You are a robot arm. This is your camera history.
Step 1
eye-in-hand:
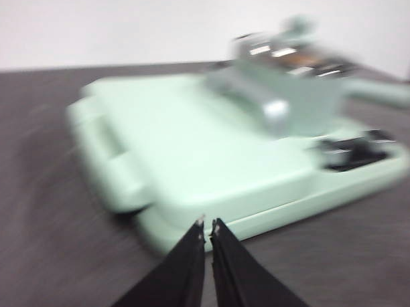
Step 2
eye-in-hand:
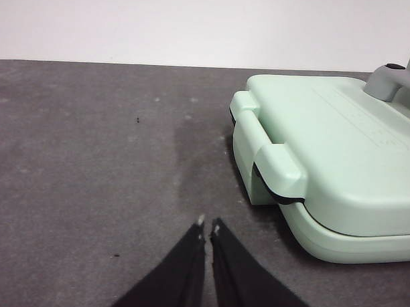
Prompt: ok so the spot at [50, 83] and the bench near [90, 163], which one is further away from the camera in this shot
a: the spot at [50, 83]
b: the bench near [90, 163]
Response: a

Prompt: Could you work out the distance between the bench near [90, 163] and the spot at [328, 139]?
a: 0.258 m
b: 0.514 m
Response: a

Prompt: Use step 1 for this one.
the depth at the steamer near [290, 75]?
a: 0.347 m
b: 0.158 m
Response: a

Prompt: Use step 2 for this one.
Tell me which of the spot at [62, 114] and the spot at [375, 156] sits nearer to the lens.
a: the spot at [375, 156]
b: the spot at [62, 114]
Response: a

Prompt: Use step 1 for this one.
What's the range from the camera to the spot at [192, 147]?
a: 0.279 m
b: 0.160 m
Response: a

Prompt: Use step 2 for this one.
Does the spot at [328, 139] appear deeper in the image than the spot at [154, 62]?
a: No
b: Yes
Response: a

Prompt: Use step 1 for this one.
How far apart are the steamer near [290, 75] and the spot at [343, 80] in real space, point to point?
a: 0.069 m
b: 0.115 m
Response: a

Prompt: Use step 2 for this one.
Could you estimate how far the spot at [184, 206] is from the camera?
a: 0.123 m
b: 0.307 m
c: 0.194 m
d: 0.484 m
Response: b

